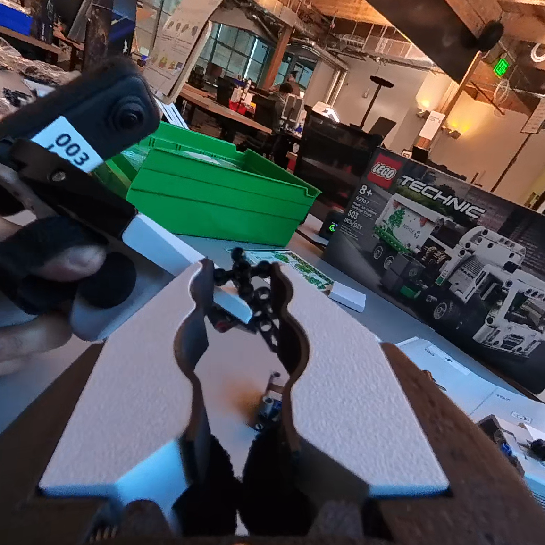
In this image, is the black connector at x=252, y=290 over 8 centimetres away from the camera? Answer yes or no.
Yes
depth from camera for the spot at x=145, y=496
Measure in cm. Just the number.
6.1
Compute the depth of the spot at x=144, y=349 in camera coordinates. Measure in cm. Just the number.
8.9
Can you tell how far the spot at x=165, y=85 is from the camera (cm)? Just the number.
110.8
For the spot at x=487, y=381 and the spot at x=220, y=363, how much farther from the camera is the first (cm)? Just the number.
16.2
What's the depth of the spot at x=383, y=426 in this frame (cm)? Just the number.
7.2
From this vantage point, how far off is the spot at x=118, y=454 (cm)? Just the number.
6.3
The spot at x=144, y=349 is how far from the black connector at x=252, y=290 (cm)? Just the number.
7.2
